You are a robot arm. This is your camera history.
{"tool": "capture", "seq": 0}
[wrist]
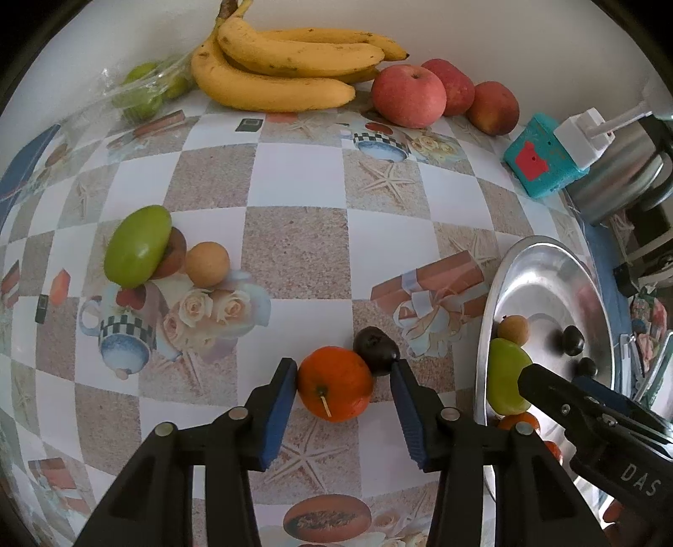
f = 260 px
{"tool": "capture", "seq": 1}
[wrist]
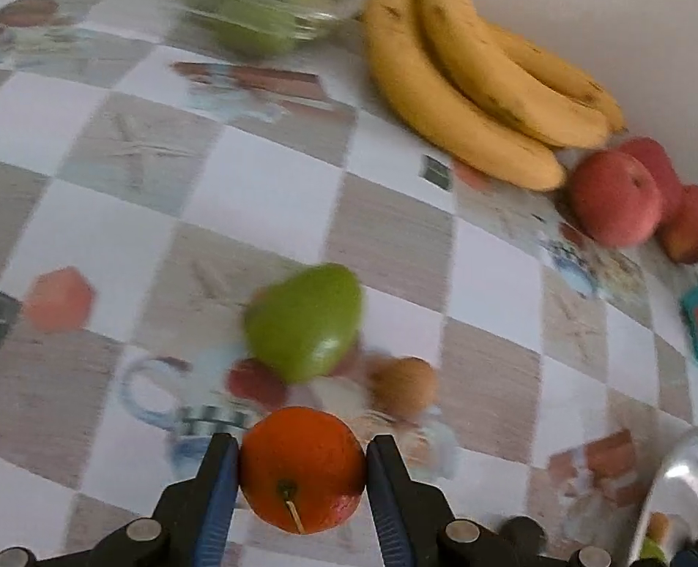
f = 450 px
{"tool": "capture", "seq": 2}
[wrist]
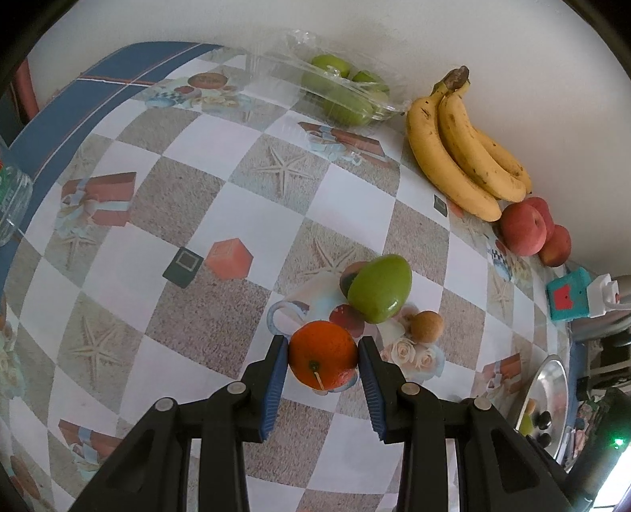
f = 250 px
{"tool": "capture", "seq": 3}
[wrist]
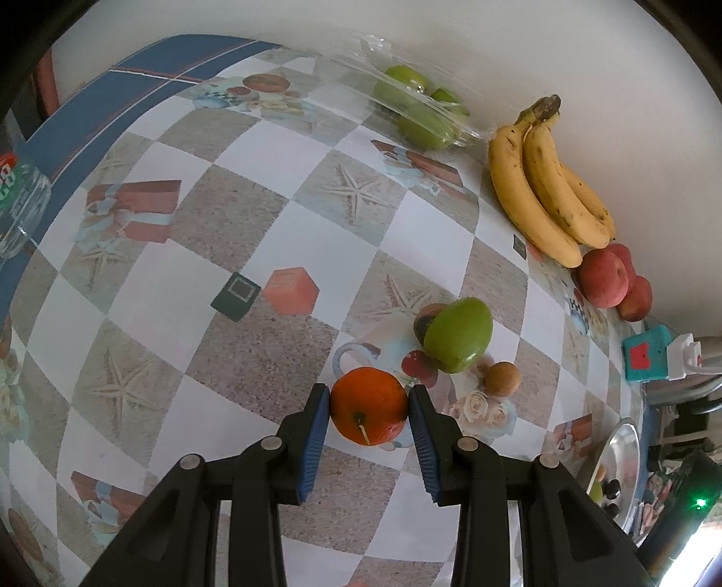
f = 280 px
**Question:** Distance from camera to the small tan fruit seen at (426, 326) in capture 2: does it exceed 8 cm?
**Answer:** yep

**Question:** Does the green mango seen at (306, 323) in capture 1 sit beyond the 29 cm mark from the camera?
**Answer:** nope

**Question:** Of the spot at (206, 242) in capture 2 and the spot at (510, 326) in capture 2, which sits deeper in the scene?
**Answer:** the spot at (510, 326) in capture 2

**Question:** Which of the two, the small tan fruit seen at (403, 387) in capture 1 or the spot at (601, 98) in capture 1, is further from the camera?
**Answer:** the spot at (601, 98) in capture 1

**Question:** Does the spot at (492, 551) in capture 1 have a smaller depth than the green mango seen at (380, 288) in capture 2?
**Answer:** yep

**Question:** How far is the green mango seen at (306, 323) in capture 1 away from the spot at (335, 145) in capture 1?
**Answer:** approximately 12.0 cm

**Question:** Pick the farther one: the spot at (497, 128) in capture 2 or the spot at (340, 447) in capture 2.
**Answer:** the spot at (497, 128) in capture 2

